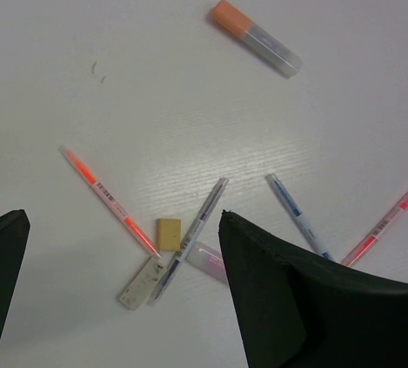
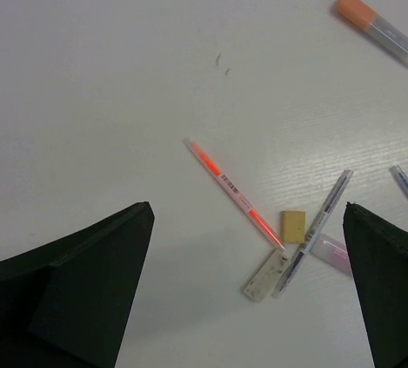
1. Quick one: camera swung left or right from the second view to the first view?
right
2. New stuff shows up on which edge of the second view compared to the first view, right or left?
left
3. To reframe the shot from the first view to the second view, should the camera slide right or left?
left
